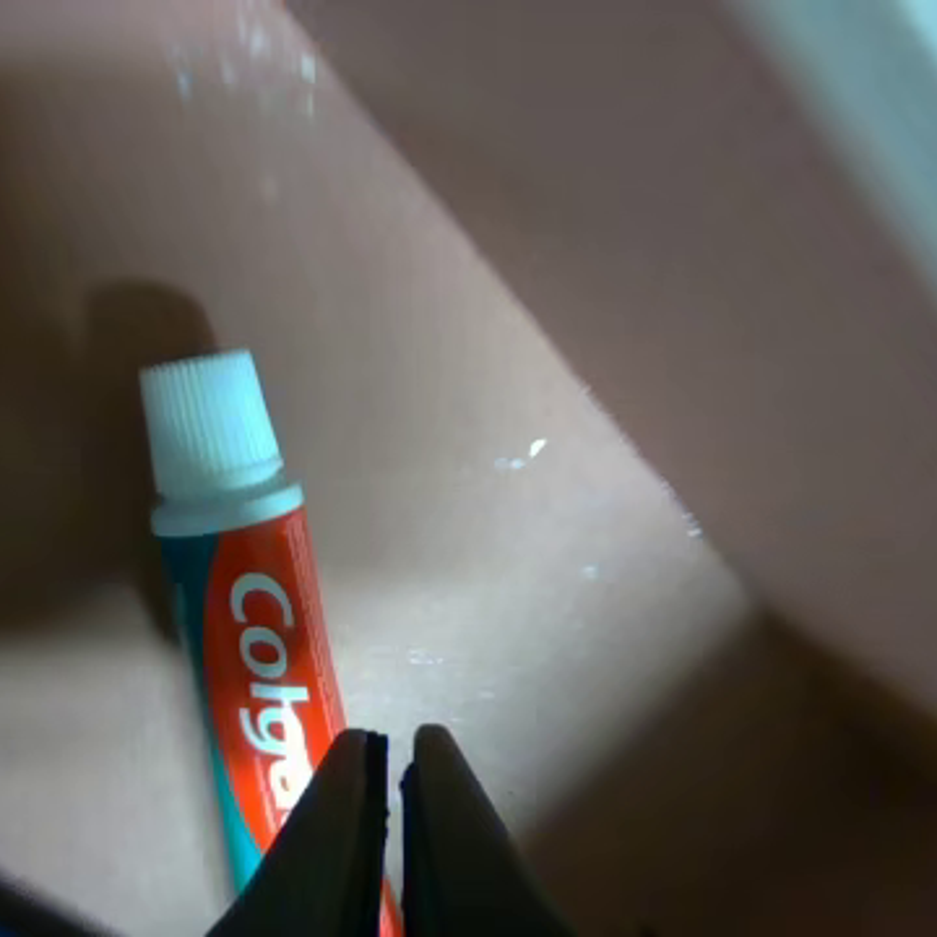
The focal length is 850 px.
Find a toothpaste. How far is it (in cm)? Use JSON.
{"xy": [227, 521], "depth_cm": 10.9}
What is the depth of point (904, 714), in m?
0.133
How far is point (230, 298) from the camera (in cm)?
13.1
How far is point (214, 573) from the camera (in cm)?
10.9
